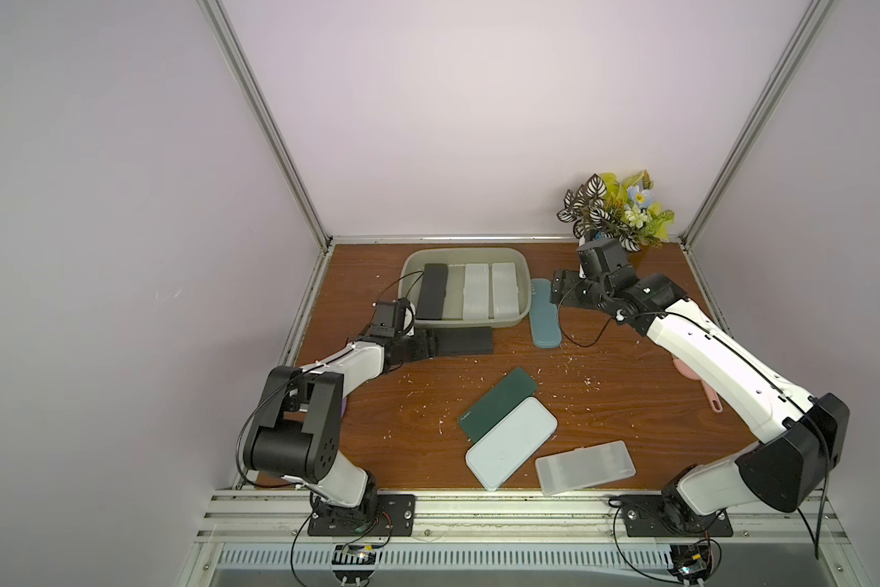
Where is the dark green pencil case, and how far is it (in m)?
(509, 394), 0.898 m
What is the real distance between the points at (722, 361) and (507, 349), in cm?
57.7
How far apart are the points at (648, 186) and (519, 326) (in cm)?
51.8
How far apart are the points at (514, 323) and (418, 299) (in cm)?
27.5
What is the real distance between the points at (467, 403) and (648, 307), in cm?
53.1
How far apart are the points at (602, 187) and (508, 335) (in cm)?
44.7
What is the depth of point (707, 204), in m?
1.12
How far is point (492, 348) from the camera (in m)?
0.96
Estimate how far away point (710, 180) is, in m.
1.09
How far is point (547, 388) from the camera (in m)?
0.92
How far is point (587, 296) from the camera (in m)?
0.65
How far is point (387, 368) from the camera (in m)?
0.71
